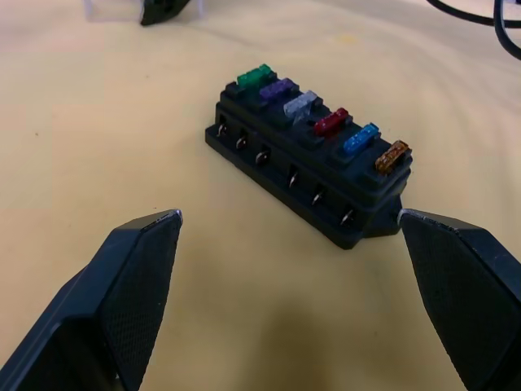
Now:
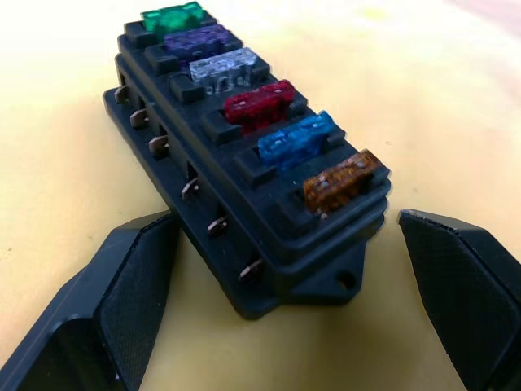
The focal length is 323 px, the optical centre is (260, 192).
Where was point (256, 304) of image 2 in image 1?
[349, 232]
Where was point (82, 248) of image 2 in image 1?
[232, 228]
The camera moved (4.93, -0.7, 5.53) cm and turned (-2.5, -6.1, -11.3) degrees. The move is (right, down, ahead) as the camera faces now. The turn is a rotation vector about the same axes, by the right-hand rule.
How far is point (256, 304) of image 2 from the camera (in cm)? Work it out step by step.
Match in image 1: (349, 232)
Lens distortion: small
Without the rotation = (349, 232) rotated by (2.5, 6.1, 11.3) degrees = (378, 240)
Disparity in x = 378 - 256 = 122 px
Pixels from centre = 378 - 260 = 118 px
Depth = (focal length × move right - pixels from centre × move ahead) / disparity = (323 × 4.93 - 118 × 5.53) / 122 = (1592.39 - 652.54) / 122 = 939.85 / 122 = 7.7 cm
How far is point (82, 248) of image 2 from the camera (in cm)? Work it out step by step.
Match in image 1: (232, 228)
Lens distortion: small
Without the rotation = (232, 228) rotated by (2.5, 6.1, 11.3) degrees = (261, 211)
Disparity in x = 261 - 82 = 179 px
Pixels from centre = 261 - 260 = 1 px
Depth = (focal length × move right - pixels from centre × move ahead) / disparity = (323 × 4.93 - 1 × 5.53) / 179 = (1592.39 - 5.53) / 179 = 1586.86 / 179 = 8.9 cm
